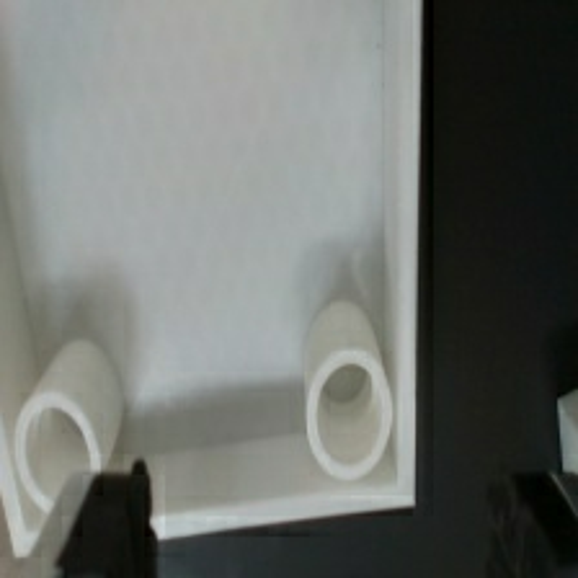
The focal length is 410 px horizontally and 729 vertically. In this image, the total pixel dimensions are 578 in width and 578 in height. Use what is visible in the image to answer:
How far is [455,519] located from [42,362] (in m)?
0.20

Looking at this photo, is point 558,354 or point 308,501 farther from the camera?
point 558,354

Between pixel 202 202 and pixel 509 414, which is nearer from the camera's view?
pixel 202 202

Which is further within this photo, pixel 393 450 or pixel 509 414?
pixel 509 414

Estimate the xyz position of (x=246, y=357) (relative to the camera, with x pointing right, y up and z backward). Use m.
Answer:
(-0.021, -0.018, -0.180)

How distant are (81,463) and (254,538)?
0.267ft

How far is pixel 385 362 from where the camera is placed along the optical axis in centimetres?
17.2

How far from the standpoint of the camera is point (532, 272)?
0.17 meters

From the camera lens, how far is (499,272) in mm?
175

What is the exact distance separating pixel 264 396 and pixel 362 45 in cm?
9.3

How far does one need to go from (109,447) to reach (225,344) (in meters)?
0.05

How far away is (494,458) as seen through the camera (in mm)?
195

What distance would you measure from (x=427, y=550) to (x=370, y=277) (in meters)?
0.09

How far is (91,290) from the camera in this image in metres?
0.17

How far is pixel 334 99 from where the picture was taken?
0.16 m

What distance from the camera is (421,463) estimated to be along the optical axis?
0.20 m

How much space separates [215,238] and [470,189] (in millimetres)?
105

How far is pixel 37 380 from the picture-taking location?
0.575ft

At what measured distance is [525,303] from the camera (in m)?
0.18

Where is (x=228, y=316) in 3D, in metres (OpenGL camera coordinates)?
(-0.028, -0.008, -0.176)

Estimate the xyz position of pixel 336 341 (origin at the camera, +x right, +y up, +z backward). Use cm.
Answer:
(1.7, -1.3, -15.8)
